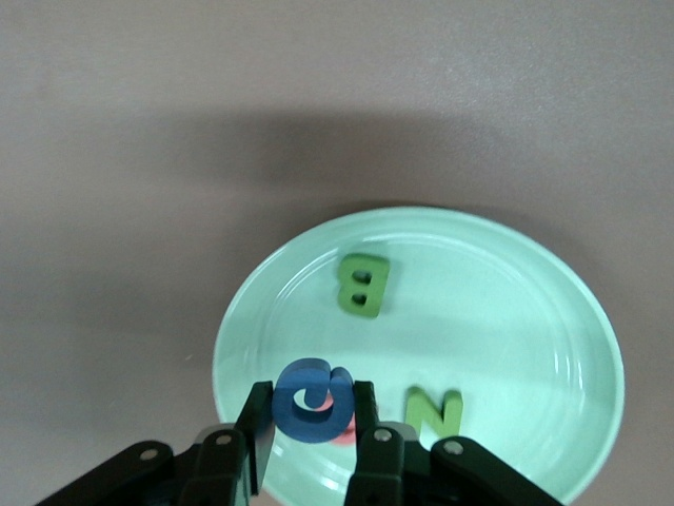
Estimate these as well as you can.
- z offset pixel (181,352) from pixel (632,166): 65mm
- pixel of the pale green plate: (547,316)
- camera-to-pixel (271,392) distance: 150mm
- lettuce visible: No
